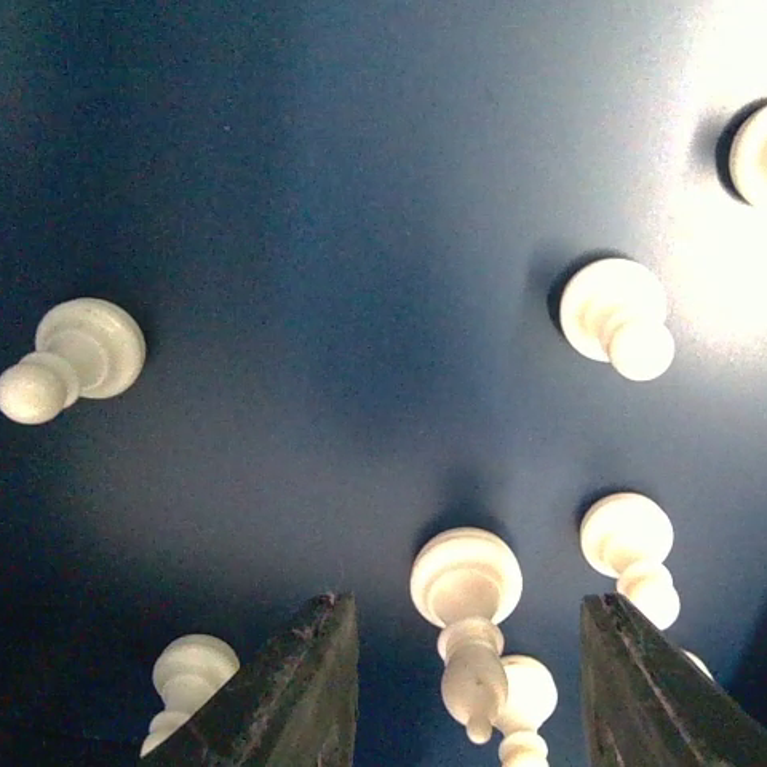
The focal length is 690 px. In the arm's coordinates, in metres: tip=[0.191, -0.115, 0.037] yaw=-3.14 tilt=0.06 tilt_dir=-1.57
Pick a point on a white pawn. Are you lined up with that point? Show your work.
White pawn: at (85, 363)
Going straight down, the gripper lands at: (466, 519)
Offset right in the picture ~ -0.055 m
Offset up in the picture ~ 0.033 m
Picture right, in the arm's axes = (cos(yaw), sin(yaw)) = (cos(-3.14), sin(-3.14)) = (-1.000, -0.002)
Picture up, in the arm's axes = (-sin(yaw), cos(yaw)) = (0.002, -1.000)
Move = offset right * picture right + offset up * picture up = -0.055 * (-1.000, -0.002) + 0.033 * (0.002, -1.000) = (0.055, -0.033) m
Target = tip + move = (0.191, -0.115) + (0.055, -0.033) = (0.246, -0.148) m
Distance to move = sqrt(0.055**2 + (-0.033)**2) = 0.064 m
Lined up (within 0.02 m)? 0.064 >= 0.02, so no
